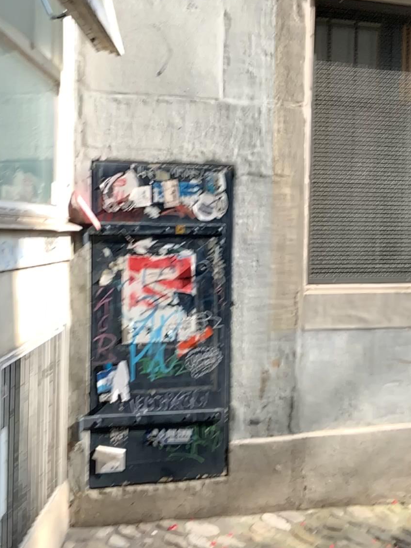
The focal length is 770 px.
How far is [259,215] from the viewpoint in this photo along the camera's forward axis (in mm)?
3177

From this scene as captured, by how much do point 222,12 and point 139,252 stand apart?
1.01m

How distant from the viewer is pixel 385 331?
11.2 feet

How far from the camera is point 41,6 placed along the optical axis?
9.44ft

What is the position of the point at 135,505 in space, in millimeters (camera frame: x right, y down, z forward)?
(-272, 900, 3039)

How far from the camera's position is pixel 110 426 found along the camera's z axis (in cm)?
300

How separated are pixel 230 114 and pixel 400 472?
68.4 inches

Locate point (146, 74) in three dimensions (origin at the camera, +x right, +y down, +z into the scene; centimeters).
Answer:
(-23, -77, 296)

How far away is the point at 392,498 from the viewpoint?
11.2ft

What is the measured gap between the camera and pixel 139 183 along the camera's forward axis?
9.79 feet

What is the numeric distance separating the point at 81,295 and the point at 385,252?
4.67 ft

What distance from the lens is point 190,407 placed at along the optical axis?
10.2 feet

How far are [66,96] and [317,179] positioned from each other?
44.7 inches

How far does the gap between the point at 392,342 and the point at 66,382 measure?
145 centimetres

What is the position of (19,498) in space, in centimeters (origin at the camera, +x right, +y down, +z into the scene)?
(-54, 65, 226)

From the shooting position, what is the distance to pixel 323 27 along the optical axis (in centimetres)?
331

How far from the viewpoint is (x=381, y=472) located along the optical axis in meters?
3.44
